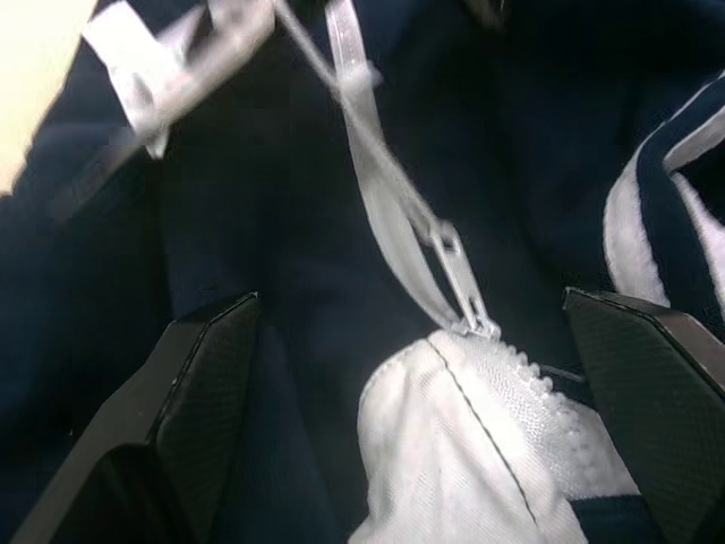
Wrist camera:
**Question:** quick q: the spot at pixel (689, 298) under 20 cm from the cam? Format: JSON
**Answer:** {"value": true}

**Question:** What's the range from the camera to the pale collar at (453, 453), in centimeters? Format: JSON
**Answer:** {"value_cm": 8.1}

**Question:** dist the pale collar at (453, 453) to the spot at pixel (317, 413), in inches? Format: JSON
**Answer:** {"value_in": 1.2}

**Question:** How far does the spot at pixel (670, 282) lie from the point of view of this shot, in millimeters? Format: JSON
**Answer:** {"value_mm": 86}

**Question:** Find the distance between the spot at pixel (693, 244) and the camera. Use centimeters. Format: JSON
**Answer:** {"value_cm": 8.2}

